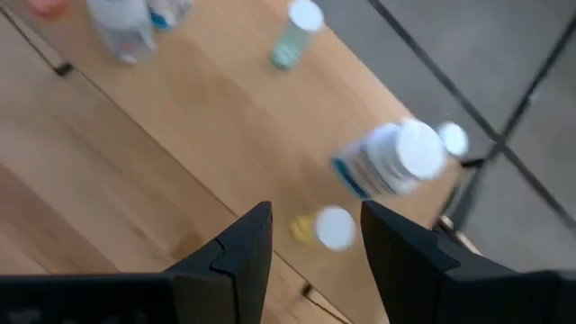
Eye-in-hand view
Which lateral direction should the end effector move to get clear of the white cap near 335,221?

Left

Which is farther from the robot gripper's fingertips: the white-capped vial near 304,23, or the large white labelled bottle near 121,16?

The large white labelled bottle

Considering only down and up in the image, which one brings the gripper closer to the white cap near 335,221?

Down

